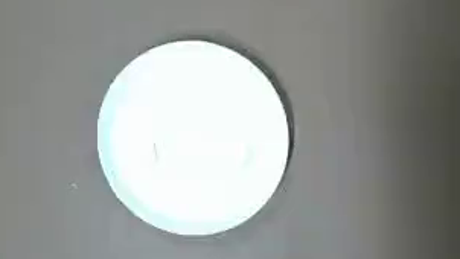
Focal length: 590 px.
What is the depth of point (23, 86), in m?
0.581
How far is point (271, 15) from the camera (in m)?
0.559
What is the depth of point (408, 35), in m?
0.556
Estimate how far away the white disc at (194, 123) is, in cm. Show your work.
Real size ≈ 18.5 cm
Endpoints: (194, 41), (194, 233)
Size in the image = 233 - 41 = 192 px
Depth = focal length * real size / size in the image = 590 * 18.5 / 192 = 56.8 cm
